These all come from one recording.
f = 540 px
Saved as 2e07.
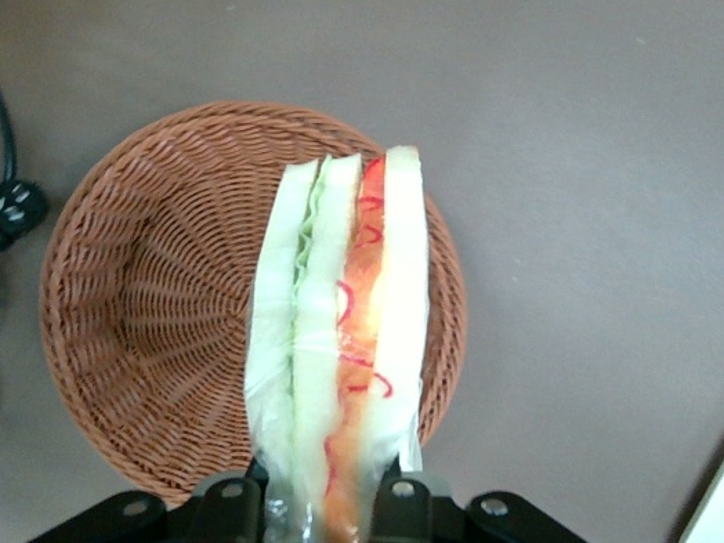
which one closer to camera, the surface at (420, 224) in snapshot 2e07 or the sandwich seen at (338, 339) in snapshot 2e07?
The sandwich seen at (338, 339) in snapshot 2e07.
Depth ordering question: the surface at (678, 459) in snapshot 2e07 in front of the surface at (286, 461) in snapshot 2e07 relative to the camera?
No.
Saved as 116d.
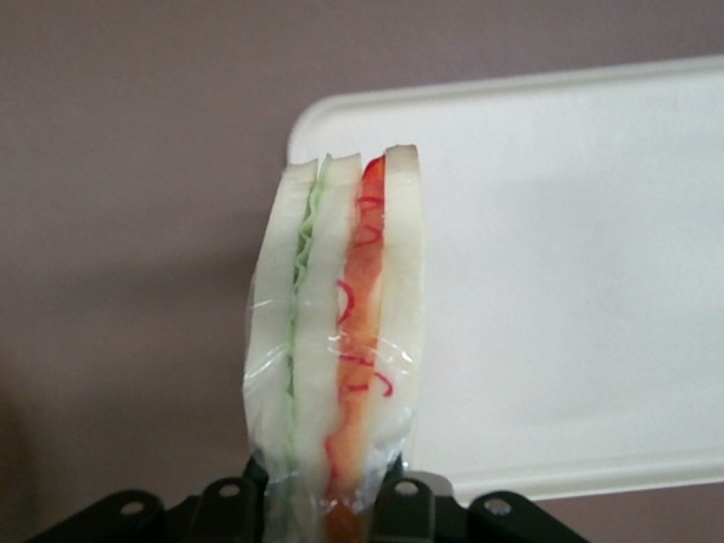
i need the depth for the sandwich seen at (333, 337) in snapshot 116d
5.4 inches.
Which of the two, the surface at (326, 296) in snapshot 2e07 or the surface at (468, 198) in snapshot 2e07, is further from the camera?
The surface at (468, 198) in snapshot 2e07.
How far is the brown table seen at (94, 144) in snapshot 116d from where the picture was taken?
13.0 inches.
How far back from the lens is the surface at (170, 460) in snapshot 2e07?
15.7 inches.
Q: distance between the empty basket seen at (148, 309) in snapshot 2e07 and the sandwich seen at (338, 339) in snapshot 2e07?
12.2 inches.
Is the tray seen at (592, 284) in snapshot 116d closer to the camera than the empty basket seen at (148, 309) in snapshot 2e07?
Yes.
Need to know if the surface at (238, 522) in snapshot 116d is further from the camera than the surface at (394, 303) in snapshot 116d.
No.
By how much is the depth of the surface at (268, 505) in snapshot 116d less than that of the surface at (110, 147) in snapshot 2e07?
11.3 inches.
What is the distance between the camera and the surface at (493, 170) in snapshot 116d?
12.7 inches.
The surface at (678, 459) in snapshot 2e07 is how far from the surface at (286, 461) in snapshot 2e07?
16.4 inches.
